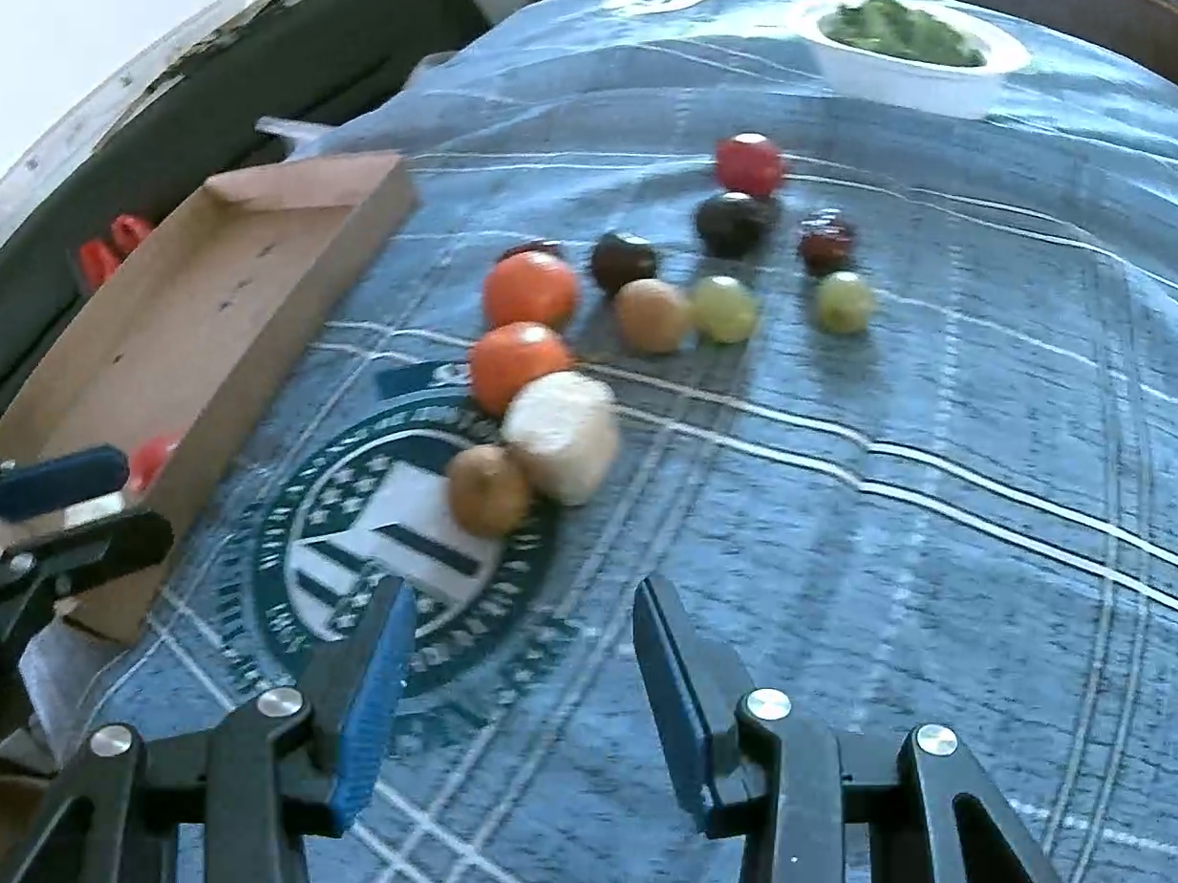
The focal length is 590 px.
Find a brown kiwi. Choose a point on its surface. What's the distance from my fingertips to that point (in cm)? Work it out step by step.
Where the fingertips would meet: pixel (523, 608), depth ≈ 12.9 cm
Brown kiwi: pixel (490, 490), depth ≈ 16.9 cm
Ahead = object depth − fingertip depth = 16.9 − 12.9 = 4.0 cm
Right of the fingertips ≈ -0.9 cm
Down from the fingertips ≈ -2.4 cm
Straight-line distance = √(ahead² + right² + down²) = √(4.0² + (-0.9)² + (-2.4)²) = 4.8 cm
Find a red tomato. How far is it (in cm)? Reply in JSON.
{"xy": [153, 454], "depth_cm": 22.3}
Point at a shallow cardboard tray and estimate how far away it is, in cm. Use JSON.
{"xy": [223, 313], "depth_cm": 31.8}
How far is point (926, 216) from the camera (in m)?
0.201
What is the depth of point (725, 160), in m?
0.231
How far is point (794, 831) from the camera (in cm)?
5.3
